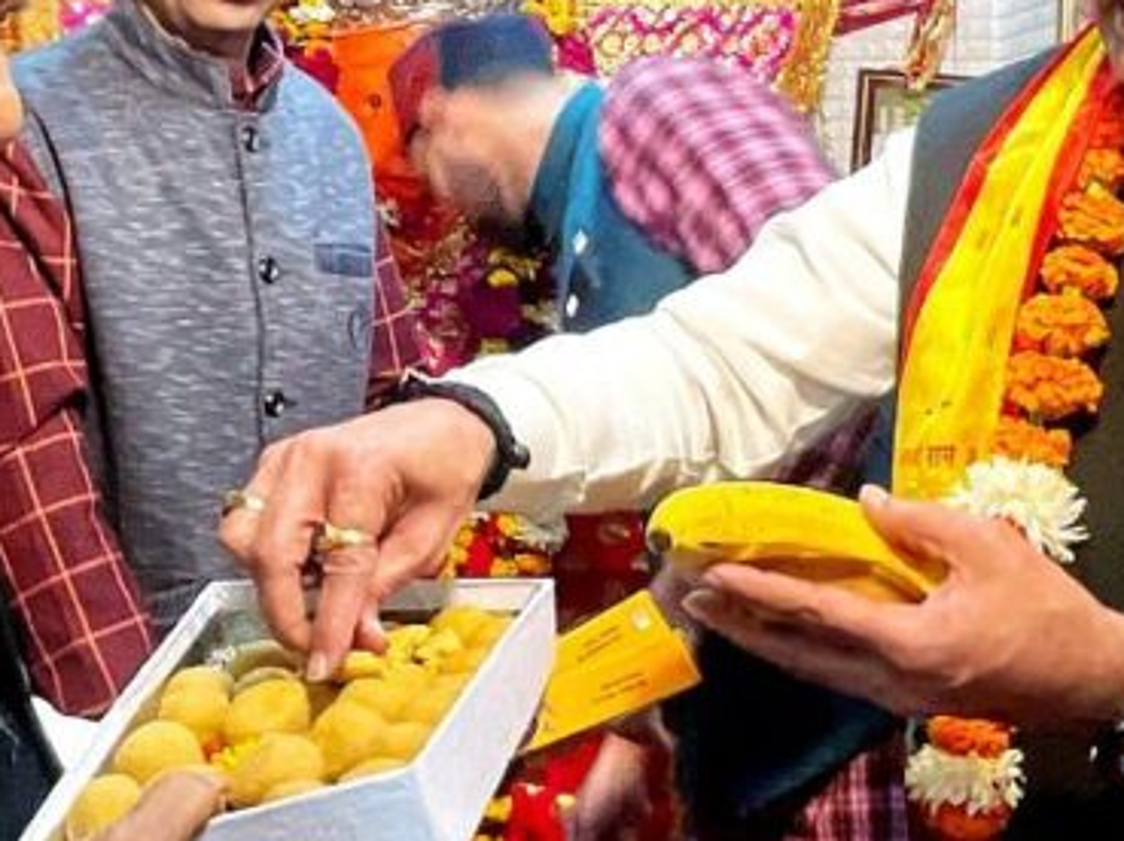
Which is farther away in this picture, the white paper box or the marigold flower garland at pixel (1046, 510)?
Answer:
the marigold flower garland
Estimate the camera's range to the tray of laddoos. [inches]
Answer:
29.4 inches
Please estimate how far the marigold flower garland at pixel (1046, 510) lies from the white paper box at pixel (342, 815). [inches]
Answer:
14.3 inches
